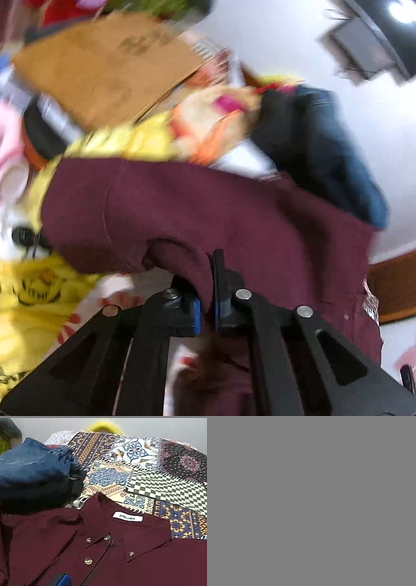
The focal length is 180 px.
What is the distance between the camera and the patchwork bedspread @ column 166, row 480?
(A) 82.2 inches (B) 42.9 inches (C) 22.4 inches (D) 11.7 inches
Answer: C
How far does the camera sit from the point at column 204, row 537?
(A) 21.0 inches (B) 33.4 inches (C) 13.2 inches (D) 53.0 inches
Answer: C
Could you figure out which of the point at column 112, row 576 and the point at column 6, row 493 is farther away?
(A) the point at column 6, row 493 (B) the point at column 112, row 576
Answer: A
